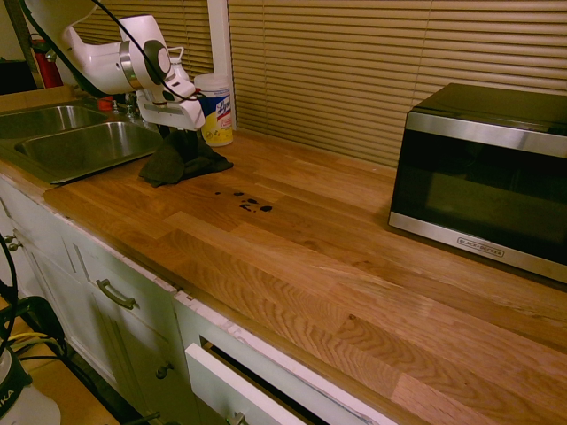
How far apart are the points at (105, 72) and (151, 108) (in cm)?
20.7
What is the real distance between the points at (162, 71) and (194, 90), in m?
0.114
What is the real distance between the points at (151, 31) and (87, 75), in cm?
16.4
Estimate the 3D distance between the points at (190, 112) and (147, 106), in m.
0.158
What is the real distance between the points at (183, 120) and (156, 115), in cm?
9.9
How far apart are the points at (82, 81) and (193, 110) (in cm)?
22.7
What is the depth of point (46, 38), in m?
0.577
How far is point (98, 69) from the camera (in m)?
0.682
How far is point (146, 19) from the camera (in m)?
0.725
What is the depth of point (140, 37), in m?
0.694
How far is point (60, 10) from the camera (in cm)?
50.0
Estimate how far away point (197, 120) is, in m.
0.834
